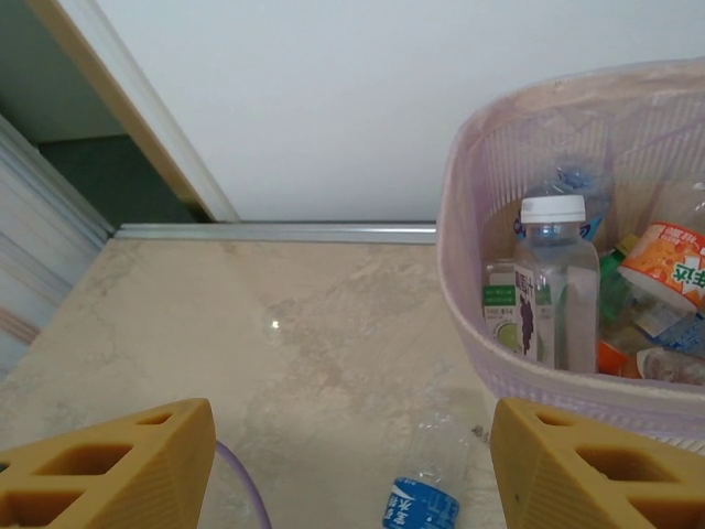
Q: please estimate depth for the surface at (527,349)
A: 31.8 cm, roughly.
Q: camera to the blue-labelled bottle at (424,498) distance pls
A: Roughly 39.1 cm from the viewpoint.
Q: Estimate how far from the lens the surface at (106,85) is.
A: I'd say 71.4 cm.
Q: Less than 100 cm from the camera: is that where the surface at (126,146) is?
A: no
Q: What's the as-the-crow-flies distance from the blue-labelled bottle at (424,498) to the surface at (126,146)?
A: Straight line: 330.5 cm.
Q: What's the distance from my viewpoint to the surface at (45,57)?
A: The depth is 269.4 cm.
